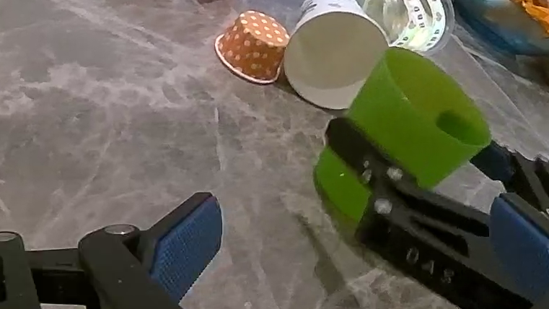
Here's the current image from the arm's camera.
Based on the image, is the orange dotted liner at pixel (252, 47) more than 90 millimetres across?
no
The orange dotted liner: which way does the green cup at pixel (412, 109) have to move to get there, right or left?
left
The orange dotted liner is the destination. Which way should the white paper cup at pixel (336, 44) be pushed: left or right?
left
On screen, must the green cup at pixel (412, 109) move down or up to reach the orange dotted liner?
up
